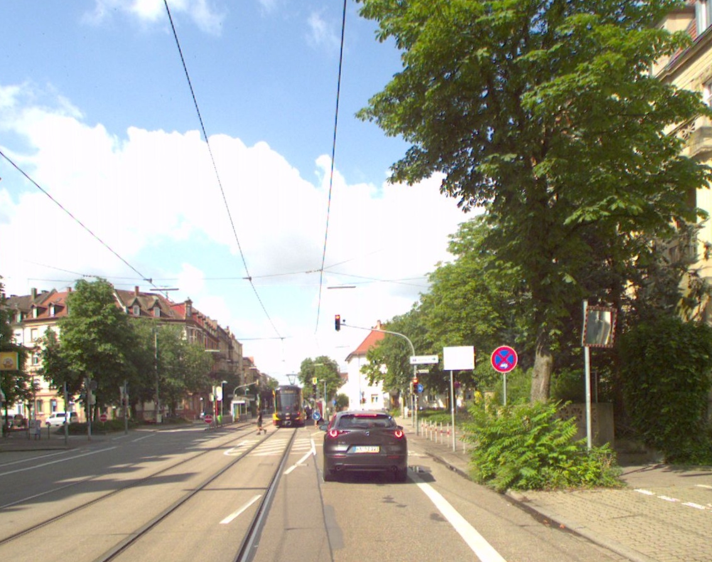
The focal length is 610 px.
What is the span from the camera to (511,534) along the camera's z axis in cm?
717

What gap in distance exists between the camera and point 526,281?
40.6ft

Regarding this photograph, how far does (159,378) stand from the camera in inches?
2771

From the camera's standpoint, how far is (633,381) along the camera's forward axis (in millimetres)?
14149

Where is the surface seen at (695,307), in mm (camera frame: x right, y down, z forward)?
(10488, 932, 19689)

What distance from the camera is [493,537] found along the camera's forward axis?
22.5 ft

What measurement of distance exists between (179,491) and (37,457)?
16.5m

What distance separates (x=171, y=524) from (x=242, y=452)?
14.1m

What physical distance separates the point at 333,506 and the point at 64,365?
50.3 m

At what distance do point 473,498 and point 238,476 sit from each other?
5737 millimetres

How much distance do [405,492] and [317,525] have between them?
3511mm

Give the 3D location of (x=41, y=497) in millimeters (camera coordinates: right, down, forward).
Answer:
(-5866, 3916, 10460)

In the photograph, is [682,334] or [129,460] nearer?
[682,334]

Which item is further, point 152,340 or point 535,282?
point 152,340

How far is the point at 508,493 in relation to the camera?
10.8 metres

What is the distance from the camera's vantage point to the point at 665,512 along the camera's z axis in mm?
8169

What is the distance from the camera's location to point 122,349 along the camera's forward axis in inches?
2153

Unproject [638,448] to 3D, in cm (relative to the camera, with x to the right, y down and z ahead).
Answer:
(763, 451, 1634)

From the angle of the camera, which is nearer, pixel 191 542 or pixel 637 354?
pixel 191 542

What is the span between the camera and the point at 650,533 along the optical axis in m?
7.05

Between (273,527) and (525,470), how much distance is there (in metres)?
5.35

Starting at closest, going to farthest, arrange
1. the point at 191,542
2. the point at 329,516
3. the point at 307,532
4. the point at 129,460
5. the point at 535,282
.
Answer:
the point at 191,542
the point at 307,532
the point at 329,516
the point at 535,282
the point at 129,460

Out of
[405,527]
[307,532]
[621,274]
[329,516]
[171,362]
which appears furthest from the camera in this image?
[171,362]
